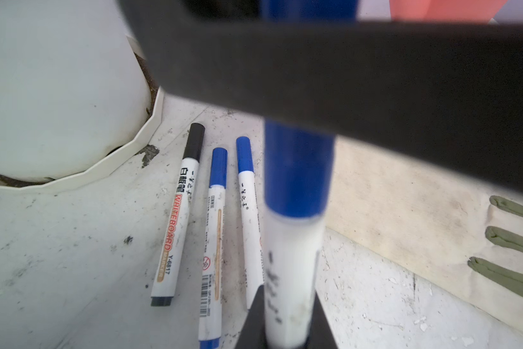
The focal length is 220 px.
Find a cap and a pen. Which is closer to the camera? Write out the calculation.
Cap: pixel (243, 142), depth ~ 19.8 cm
Pen: pixel (164, 286), depth ~ 14.4 cm
Comparison: 14.4 < 19.8
Closer: pen
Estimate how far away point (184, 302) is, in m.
0.153
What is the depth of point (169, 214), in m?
0.164
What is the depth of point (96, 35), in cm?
12.8
